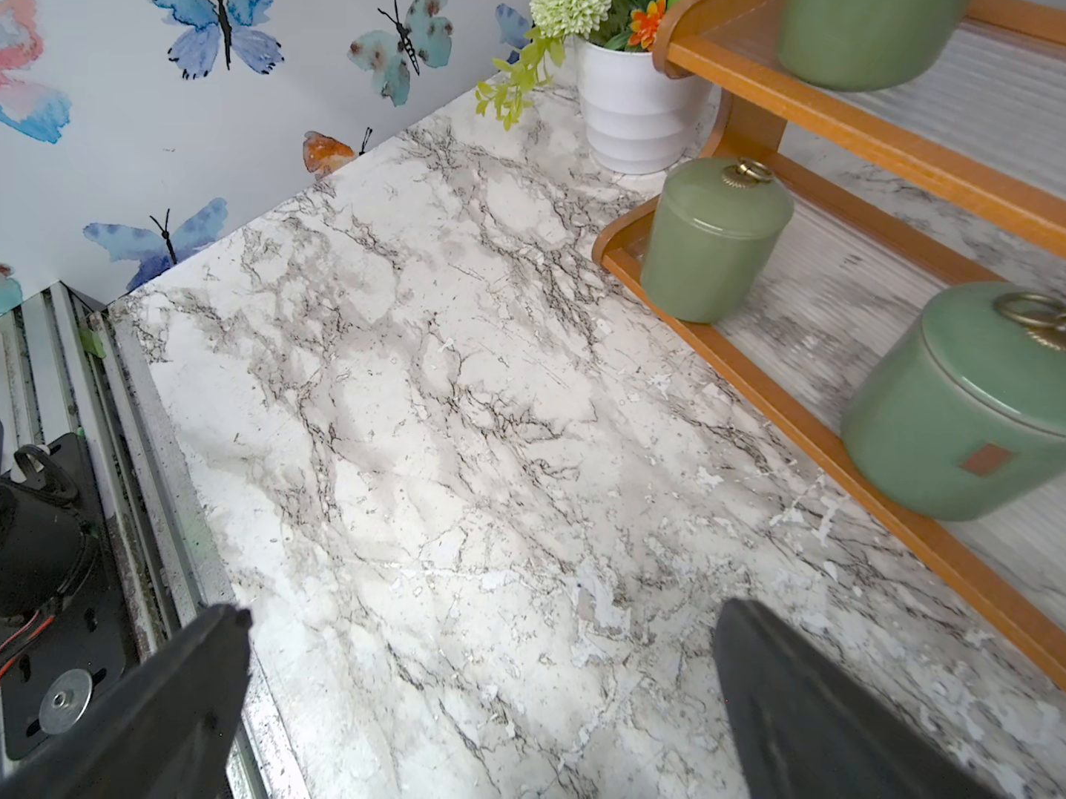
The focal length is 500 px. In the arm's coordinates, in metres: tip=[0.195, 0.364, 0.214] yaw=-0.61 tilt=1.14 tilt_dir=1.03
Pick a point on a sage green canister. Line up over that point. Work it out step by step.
Sage green canister: pixel (1008, 389)
Where the gripper would land: (539, 725)
Gap right in the image ≈ 0.202 m
Gap up in the image ≈ 0.098 m
Image right, in the arm's axes = (cos(yaw), sin(yaw)) = (cos(-0.61), sin(-0.61)) = (0.820, -0.573)
Image up, in the arm's axes = (-sin(yaw), cos(yaw)) = (0.573, 0.820)
Move = gap right × image right + gap up × image up = 0.202 × (0.820, -0.573) + 0.098 × (0.573, 0.820) = (0.222, -0.035) m
New position = tip + move = (0.195, 0.364) + (0.222, -0.035) = (0.417, 0.329) m
Distance to move = √(0.222² + (-0.035)²) = 0.225 m
Lined up before the move (within 0.02 m)? 0.225 ≥ 0.02, so no
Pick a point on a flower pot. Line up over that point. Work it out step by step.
Flower pot: pixel (642, 110)
Where the gripper would land: (539, 725)
Gap right in the image ≈ 0.112 m
Gap up in the image ≈ 0.369 m
Image right, in the arm's axes = (cos(yaw), sin(yaw)) = (cos(-0.61), sin(-0.61)) = (0.820, -0.573)
Image up, in the arm's axes = (-sin(yaw), cos(yaw)) = (0.573, 0.820)
Move = gap right × image right + gap up × image up = 0.112 × (0.820, -0.573) + 0.369 × (0.573, 0.820) = (0.303, 0.238) m
New position = tip + move = (0.195, 0.364) + (0.303, 0.238) = (0.498, 0.602) m
Distance to move = √(0.303² + 0.238²) = 0.385 m
Lined up before the move (within 0.02 m)? 0.385 ≥ 0.02, so no
